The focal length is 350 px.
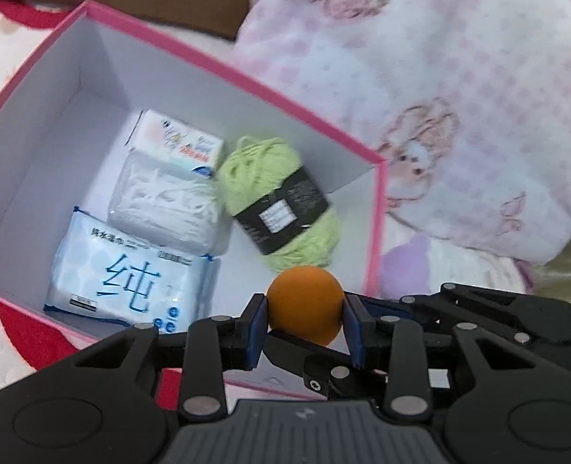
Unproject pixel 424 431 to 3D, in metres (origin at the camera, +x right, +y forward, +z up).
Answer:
(0.023, 0.050, -0.034)

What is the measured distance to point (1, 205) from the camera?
206 mm

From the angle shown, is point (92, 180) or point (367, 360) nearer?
point (367, 360)

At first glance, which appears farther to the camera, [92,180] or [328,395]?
[92,180]

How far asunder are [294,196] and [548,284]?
2.928ft

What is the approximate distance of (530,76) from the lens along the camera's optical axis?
0.299 meters

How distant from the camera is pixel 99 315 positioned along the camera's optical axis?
0.224 meters

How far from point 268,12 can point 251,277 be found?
0.238 m

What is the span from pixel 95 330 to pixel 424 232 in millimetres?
388

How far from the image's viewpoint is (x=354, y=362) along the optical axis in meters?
0.119

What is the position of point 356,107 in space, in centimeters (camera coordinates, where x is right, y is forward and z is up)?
(6.5, 30.7, 11.4)

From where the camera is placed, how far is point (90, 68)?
248 millimetres

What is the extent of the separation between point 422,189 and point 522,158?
0.505 feet

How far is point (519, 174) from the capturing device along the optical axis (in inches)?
15.22

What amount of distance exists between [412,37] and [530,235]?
14.71 inches

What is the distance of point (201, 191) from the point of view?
286mm

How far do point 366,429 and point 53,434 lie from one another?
5.5 cm

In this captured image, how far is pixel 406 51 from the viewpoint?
27.2cm

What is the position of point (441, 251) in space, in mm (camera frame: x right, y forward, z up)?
(212, 449, -28)

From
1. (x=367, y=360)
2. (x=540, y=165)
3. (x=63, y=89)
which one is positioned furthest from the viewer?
(x=540, y=165)

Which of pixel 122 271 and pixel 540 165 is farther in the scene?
pixel 540 165

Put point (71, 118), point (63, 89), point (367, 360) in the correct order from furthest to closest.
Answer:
point (71, 118) → point (63, 89) → point (367, 360)

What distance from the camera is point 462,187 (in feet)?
1.282
